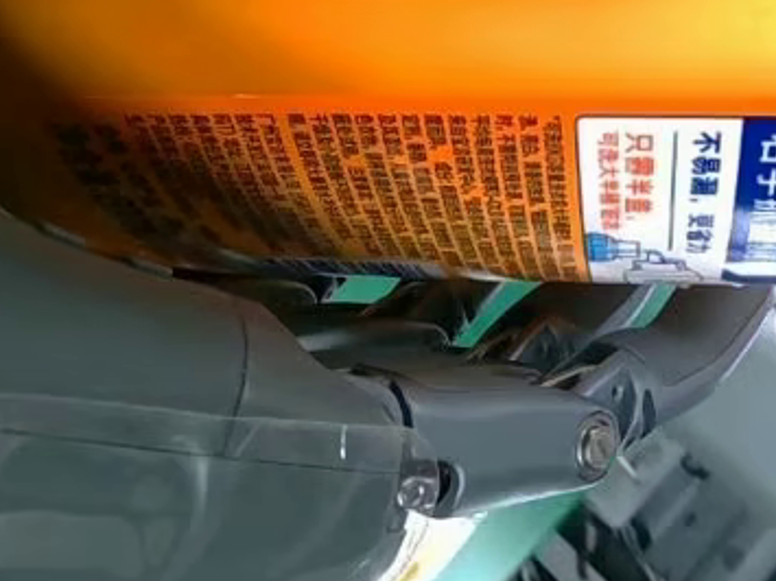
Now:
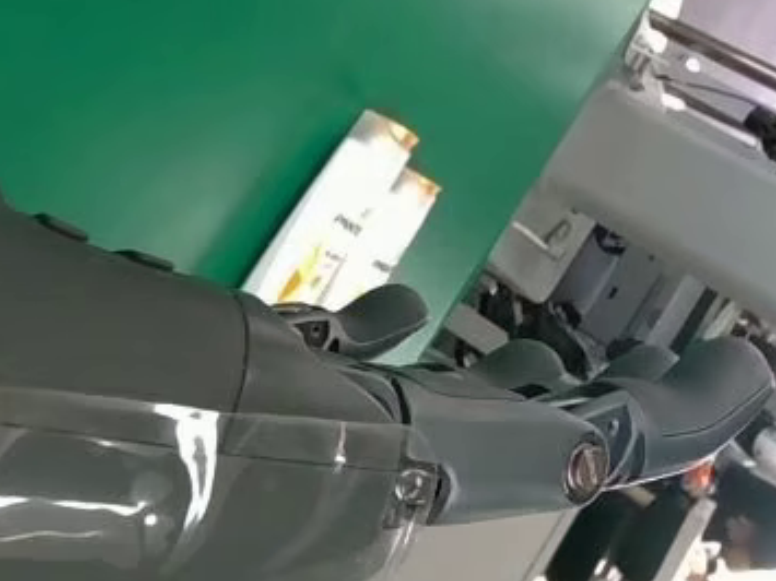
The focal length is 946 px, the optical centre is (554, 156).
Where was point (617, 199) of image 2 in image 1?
[717, 436]
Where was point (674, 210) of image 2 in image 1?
[775, 458]
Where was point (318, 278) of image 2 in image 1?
hidden
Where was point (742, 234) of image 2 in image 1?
out of view
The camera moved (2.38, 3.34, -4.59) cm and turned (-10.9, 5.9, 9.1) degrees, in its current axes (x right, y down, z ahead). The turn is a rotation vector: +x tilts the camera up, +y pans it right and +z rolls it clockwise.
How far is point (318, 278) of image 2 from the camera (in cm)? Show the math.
Match in image 1: hidden, so can't triangulate
Depth ≈ 46.6 cm
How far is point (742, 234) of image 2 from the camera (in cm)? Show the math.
Match in image 1: out of view, so can't triangulate
Depth ≈ 121.3 cm
